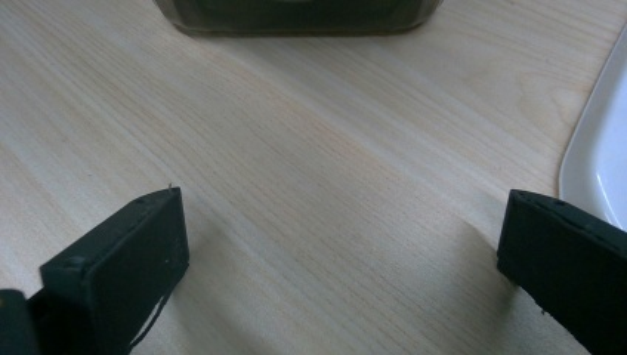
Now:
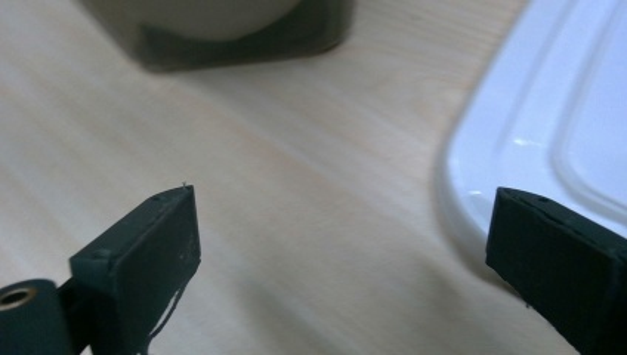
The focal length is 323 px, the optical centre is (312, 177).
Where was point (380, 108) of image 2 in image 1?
[479, 105]
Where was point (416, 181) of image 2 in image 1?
hidden
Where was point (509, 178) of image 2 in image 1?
out of view
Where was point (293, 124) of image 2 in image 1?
[371, 115]
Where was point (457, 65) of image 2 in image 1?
[569, 62]
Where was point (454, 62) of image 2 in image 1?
[564, 58]
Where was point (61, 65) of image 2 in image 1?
[76, 16]
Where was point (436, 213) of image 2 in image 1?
hidden
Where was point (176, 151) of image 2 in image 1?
[222, 134]
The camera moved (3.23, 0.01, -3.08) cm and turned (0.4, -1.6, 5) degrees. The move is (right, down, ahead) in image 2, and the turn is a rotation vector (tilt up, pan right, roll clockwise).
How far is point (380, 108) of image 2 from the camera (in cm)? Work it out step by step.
In image 1: (479, 105)
Lens distortion: small
Without the rotation = (479, 105) rotated by (-0.4, 1.6, -5) degrees = (483, 91)
Disparity in x = 483 - 380 = 103 px
Pixels from centre = 483 - 312 = 171 px
Depth = (focal length * move right - pixels from centre * move ahead) / disparity = (323 * 3.23 - 171 * (-3.08)) / 103 = (1043.29 - (-526.68)) / 103 = 1569.97 / 103 = 15.2 cm
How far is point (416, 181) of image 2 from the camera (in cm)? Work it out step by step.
In image 1: hidden, so can't triangulate
Estimated depth ≈ 13.2 cm
